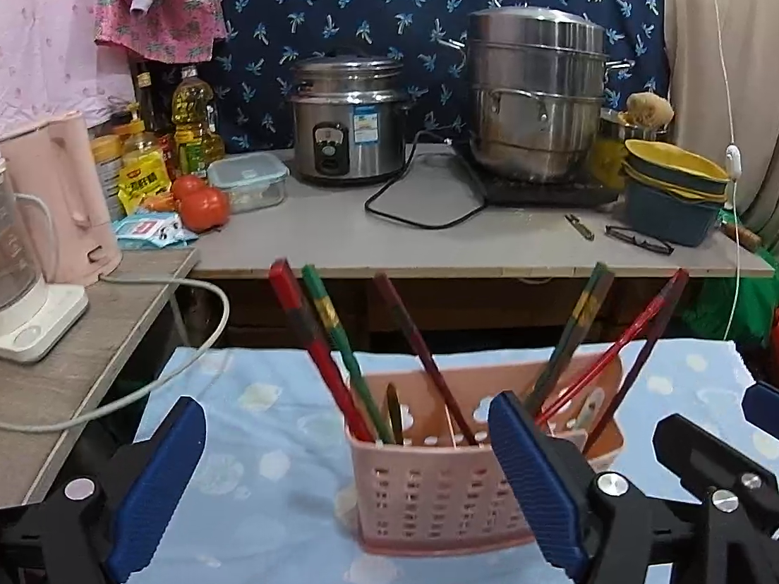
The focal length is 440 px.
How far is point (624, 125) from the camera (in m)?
0.778
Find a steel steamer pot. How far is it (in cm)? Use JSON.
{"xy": [538, 97], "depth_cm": 64.6}
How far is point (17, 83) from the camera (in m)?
0.601
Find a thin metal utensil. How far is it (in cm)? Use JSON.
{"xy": [393, 408], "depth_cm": 27.4}
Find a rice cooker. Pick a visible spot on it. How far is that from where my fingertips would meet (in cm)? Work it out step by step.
Where the fingertips would meet: at (342, 392), depth ≈ 13.1 cm
Rice cooker: at (347, 118), depth ≈ 79.6 cm
Ahead = object depth - fingertip depth = 79.6 - 13.1 = 66.5 cm
Right of the fingertips ≈ 0.8 cm
Down from the fingertips ≈ -34.3 cm
Distance = sqrt(ahead^2 + right^2 + down^2) = sqrt(66.5^2 + 0.8^2 + (-34.3)^2) = 74.8 cm
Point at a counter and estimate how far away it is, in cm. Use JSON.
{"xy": [485, 245], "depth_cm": 64.6}
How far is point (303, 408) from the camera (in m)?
0.433
